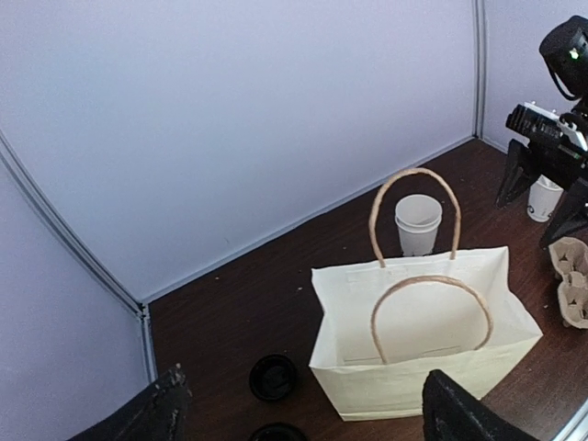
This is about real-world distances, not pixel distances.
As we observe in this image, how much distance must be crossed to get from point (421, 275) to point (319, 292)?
0.111m

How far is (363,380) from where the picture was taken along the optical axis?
26.2cm

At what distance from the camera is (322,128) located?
2.266ft

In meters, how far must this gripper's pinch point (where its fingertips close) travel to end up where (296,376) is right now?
0.450

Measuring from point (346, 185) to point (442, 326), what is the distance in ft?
1.690

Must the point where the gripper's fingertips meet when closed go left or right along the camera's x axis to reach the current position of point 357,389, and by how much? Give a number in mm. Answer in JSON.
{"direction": "right", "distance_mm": 55}

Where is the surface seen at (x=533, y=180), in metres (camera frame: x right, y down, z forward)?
(0.278, -0.059, 0.298)

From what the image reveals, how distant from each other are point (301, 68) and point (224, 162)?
0.851 feet

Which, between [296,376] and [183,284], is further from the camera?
[183,284]

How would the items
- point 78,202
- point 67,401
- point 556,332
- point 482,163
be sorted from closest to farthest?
point 67,401 < point 556,332 < point 78,202 < point 482,163

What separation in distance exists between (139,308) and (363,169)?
703mm

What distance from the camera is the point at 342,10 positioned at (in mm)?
545

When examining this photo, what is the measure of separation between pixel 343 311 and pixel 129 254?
551mm

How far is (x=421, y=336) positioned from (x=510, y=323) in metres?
0.146

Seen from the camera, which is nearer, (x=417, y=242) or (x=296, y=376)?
(x=296, y=376)

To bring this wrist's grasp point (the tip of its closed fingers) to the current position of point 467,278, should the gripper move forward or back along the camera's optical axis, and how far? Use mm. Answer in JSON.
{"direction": "forward", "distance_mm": 217}

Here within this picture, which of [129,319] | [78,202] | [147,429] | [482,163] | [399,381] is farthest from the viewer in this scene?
[482,163]

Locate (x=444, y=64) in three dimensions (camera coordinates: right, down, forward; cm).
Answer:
(39.8, -46.2, 72.1)

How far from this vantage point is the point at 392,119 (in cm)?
75.7

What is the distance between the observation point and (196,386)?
1.725ft

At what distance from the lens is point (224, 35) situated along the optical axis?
49.2cm

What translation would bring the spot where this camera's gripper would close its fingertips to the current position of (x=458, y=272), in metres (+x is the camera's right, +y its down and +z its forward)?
(0.170, -0.006, 0.213)

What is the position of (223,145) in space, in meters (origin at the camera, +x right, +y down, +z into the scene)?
(-0.165, -0.176, 0.618)

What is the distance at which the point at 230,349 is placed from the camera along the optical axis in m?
0.573

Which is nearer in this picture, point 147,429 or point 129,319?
point 147,429

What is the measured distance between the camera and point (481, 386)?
0.888 feet

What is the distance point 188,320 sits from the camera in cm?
64.8
